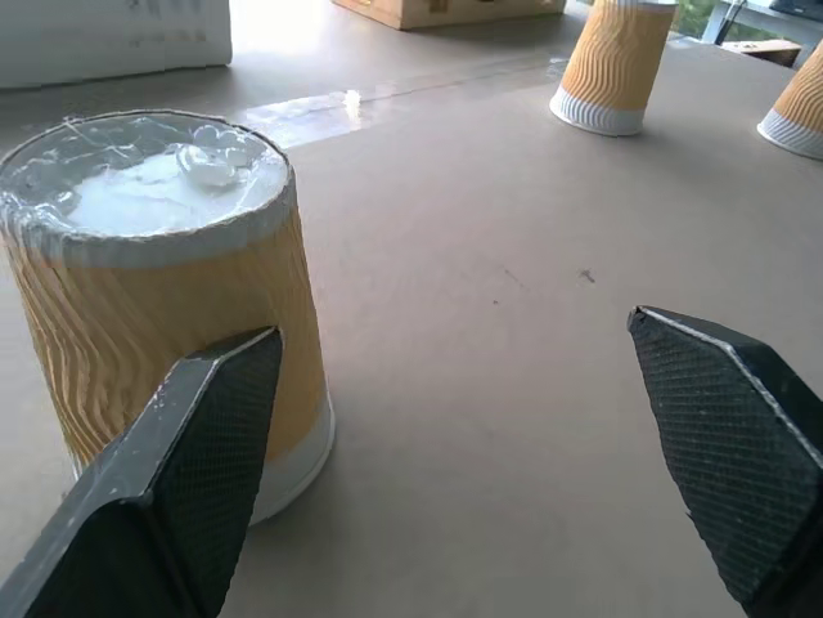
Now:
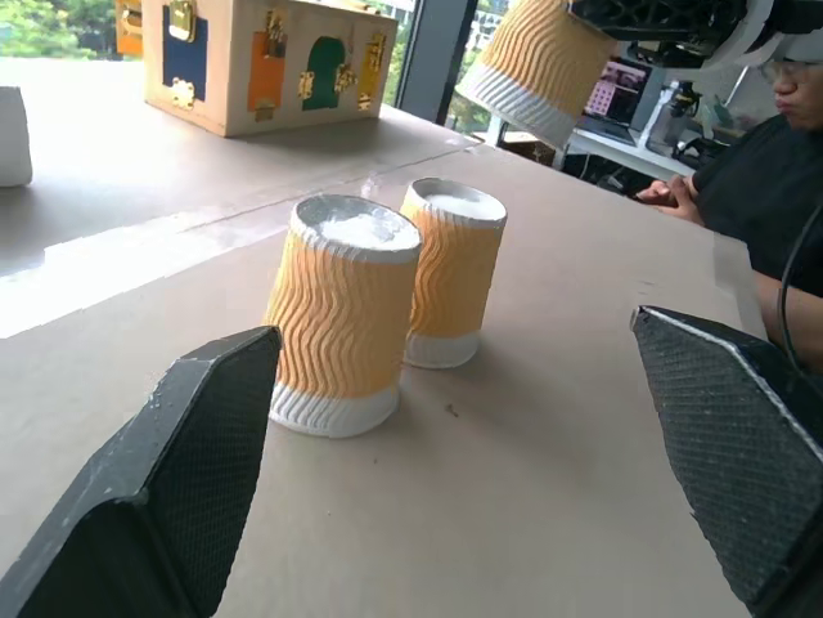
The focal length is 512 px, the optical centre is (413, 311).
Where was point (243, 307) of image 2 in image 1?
[390, 166]
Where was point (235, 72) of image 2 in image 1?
out of view
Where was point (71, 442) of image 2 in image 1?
hidden
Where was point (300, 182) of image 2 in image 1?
[466, 69]
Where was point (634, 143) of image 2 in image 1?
out of view
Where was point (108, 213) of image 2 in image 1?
[287, 88]
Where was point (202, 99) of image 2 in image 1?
out of view
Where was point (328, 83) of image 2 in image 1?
out of view
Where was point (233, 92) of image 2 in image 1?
out of view
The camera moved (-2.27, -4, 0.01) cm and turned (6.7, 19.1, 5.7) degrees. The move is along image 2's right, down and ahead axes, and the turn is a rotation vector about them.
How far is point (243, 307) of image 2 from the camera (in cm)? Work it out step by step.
Same point in image 1: (390, 166)
Lens distortion: small
Corrected for the turn = (390, 166) rotated by (-6.7, -19.1, -5.7) degrees = (200, 233)
Disparity in y = 233 - 307 = -74 px
Pixels from centre = 233 - 311 = -78 px
Depth = (focal length × move down - pixels from centre × move ahead) / disparity = (512 × (-4) - (-78) × 0.01) / (-74) = (-2048 - (-0.78)) / (-74) = -2047.22 / (-74) = 27.7 cm
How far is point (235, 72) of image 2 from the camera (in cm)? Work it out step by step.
Same point in image 1: out of view, so can't triangulate
Depth by eye ≈ 47.1 cm
